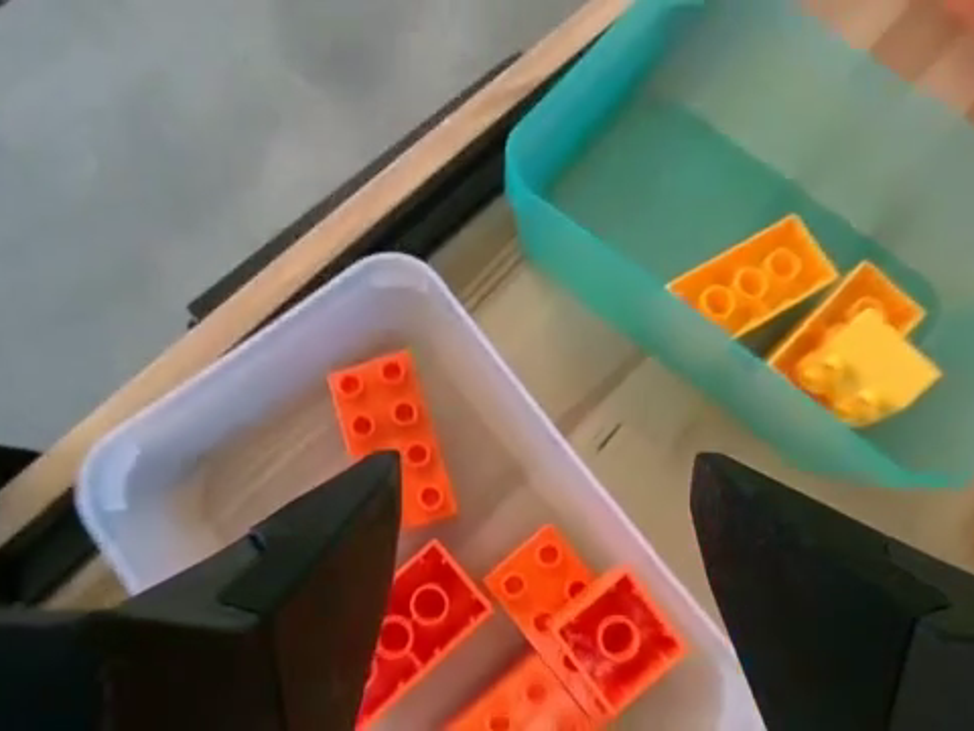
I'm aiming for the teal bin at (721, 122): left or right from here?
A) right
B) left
A) right
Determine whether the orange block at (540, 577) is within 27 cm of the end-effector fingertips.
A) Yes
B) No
A) Yes
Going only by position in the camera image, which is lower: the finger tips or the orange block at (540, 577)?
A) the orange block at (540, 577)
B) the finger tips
A) the orange block at (540, 577)
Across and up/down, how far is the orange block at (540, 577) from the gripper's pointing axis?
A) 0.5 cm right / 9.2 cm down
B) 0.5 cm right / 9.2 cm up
A) 0.5 cm right / 9.2 cm down
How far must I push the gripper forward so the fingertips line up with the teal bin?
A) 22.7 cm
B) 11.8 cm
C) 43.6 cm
A) 22.7 cm
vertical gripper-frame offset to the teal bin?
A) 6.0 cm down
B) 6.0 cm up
B) 6.0 cm up
